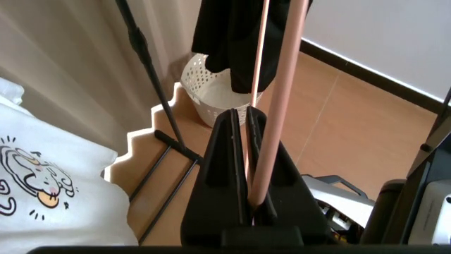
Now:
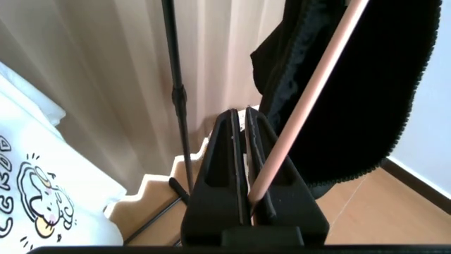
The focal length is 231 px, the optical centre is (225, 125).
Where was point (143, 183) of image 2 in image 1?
[129, 141]
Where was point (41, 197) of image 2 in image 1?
[34, 174]
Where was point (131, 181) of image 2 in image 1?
[117, 142]
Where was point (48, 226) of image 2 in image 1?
[51, 197]
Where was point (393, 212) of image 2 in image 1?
[361, 110]
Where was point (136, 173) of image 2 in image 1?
[118, 133]
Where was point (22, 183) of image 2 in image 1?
[8, 165]
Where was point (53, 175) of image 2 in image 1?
[38, 153]
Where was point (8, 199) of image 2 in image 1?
[1, 182]
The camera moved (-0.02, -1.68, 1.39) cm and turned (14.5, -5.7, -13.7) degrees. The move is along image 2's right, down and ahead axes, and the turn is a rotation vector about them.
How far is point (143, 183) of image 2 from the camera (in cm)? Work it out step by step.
Same point in image 1: (129, 141)
Lens distortion: small
Without the rotation = (129, 141) rotated by (-14.5, 5.7, 13.7) degrees = (144, 179)
Parallax in y = 179 - 183 = -4 px, too small to triangulate
Estimated depth ≈ 117.6 cm
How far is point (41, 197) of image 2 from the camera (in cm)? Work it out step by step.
Same point in image 1: (34, 174)
Lens distortion: too large to triangulate
Estimated depth ≈ 43.5 cm
